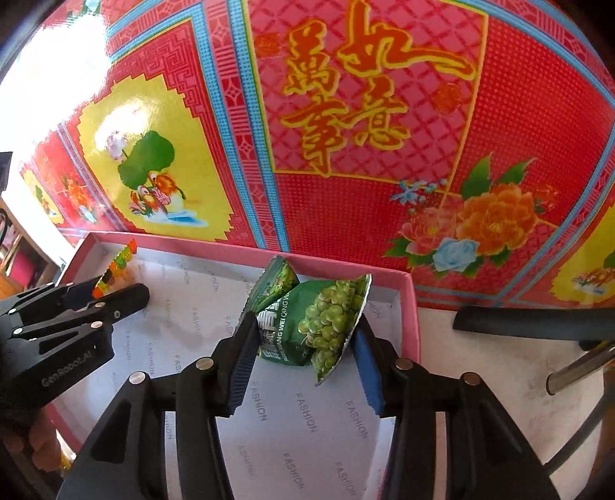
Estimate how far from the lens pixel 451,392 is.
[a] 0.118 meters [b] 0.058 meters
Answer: [b]
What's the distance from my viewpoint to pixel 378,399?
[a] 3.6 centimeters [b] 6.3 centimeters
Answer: [b]
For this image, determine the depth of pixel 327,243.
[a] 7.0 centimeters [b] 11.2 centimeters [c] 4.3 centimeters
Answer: [b]
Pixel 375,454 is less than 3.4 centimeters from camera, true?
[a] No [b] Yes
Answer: [a]
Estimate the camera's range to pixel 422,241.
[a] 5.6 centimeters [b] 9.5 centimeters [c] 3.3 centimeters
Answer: [b]
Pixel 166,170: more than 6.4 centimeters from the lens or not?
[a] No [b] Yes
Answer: [b]
